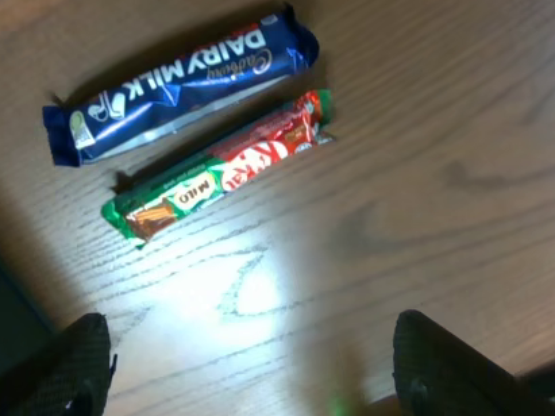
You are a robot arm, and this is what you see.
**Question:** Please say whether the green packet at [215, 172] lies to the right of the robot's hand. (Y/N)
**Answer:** N.

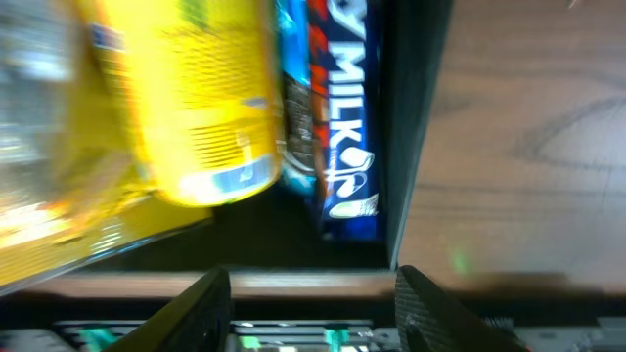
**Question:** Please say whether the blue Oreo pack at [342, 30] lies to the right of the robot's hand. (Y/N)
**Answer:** Y.

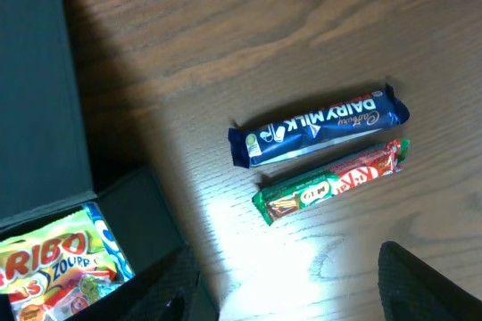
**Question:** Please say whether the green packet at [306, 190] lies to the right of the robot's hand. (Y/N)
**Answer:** Y.

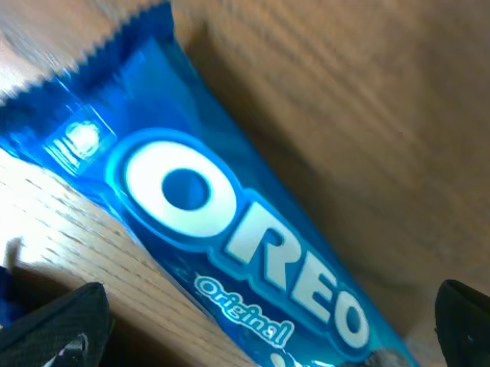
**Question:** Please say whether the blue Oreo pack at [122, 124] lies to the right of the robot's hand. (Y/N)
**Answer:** N.

